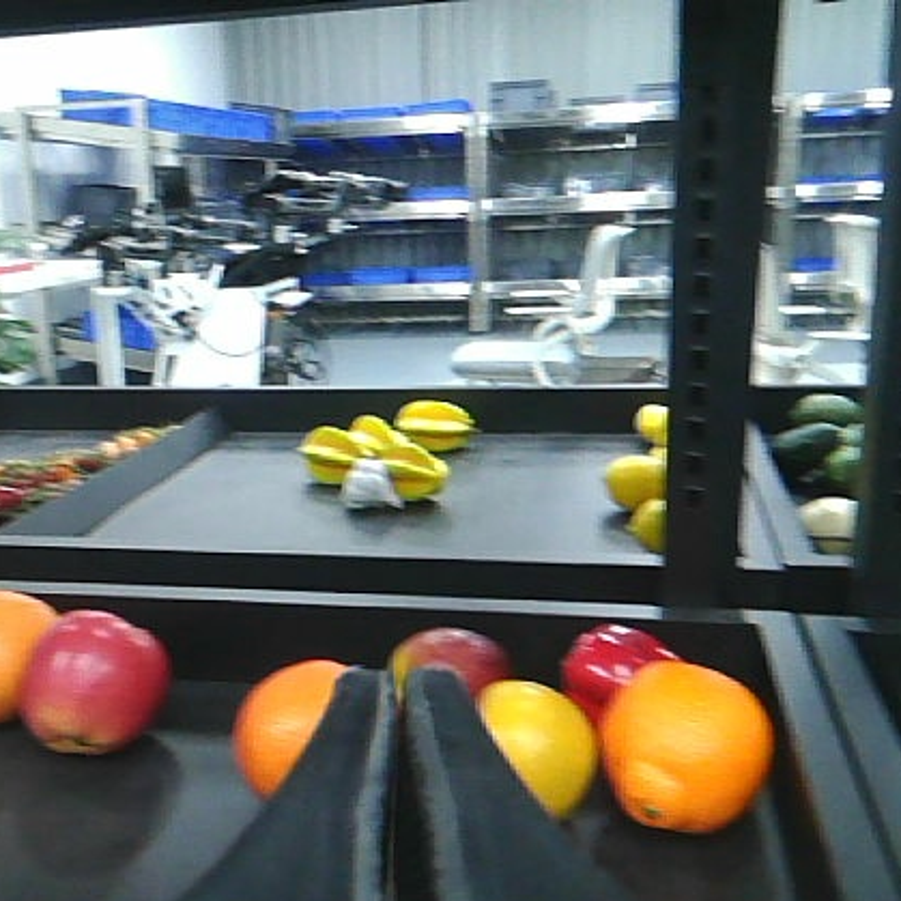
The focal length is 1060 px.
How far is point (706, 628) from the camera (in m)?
0.731
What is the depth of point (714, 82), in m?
0.660
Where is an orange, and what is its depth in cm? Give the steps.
Position in the image: (684, 732)
Edges: (658, 826), (711, 669)
Span in pixels = √((711 − 658)² + (826 − 669)²) = 166 px
Physical span ≈ 9.3 cm
Distance = focal length × physical span ÷ span in pixels = 1060 × 9.3 ÷ 166 = 59.4 cm
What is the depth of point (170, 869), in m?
0.599
